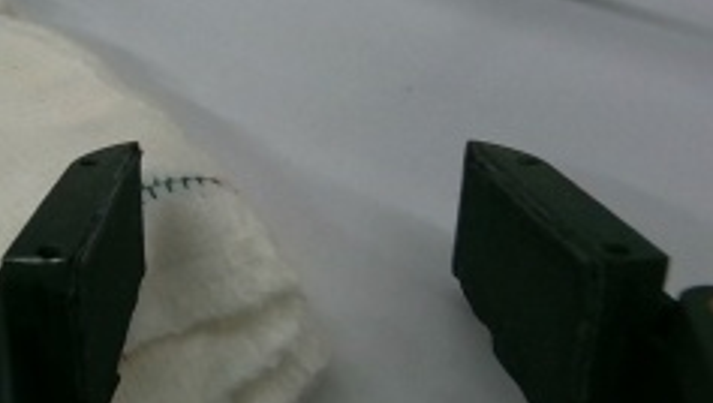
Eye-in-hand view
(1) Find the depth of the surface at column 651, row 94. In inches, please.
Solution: 5.5 in
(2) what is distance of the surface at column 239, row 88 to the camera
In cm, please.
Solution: 14.7 cm
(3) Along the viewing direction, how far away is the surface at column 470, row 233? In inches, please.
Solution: 3.8 in
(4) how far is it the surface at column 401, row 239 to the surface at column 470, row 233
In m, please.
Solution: 0.031 m
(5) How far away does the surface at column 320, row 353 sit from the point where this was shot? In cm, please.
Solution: 11.4 cm
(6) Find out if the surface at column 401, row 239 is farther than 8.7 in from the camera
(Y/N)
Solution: N
